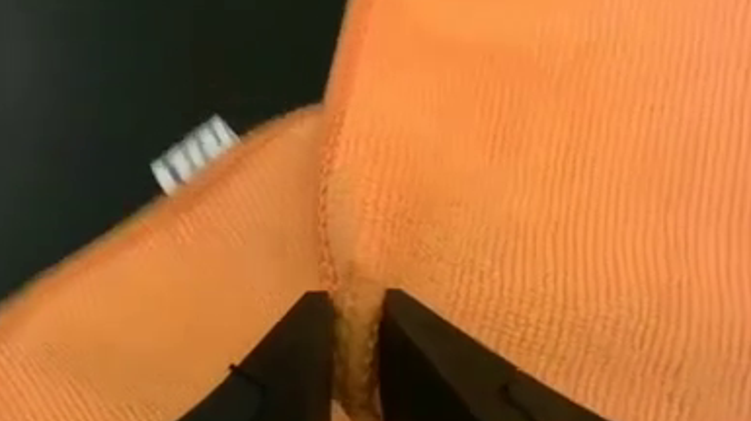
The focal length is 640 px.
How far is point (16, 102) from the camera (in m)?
0.178
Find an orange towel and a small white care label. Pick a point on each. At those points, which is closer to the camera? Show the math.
Orange towel: pixel (595, 158), depth ≈ 13.6 cm
Small white care label: pixel (211, 137), depth ≈ 16.2 cm
Comparison: 13.6 < 16.2
Answer: orange towel
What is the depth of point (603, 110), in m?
0.140
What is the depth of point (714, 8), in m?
0.142
